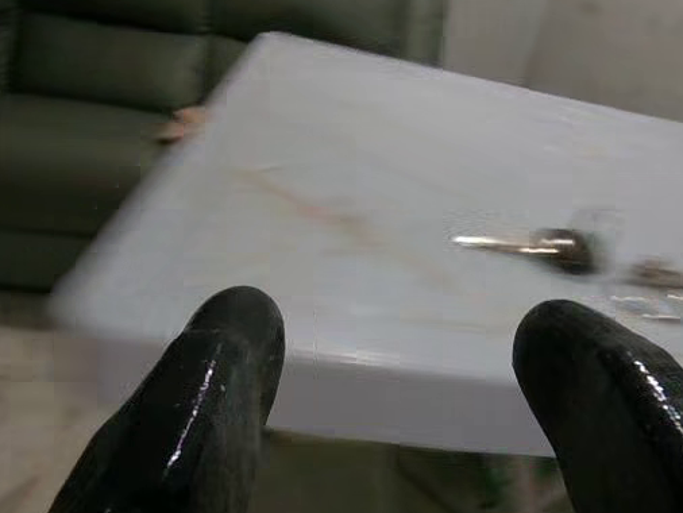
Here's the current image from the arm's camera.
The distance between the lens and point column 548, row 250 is 32.7 cm.
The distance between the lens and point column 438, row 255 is 31.2 cm.
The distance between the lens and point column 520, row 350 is 10.2 cm.
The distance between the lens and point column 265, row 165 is 38.9 cm.
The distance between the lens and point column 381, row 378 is 21.5 cm.
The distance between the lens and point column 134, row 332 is 20.5 cm.
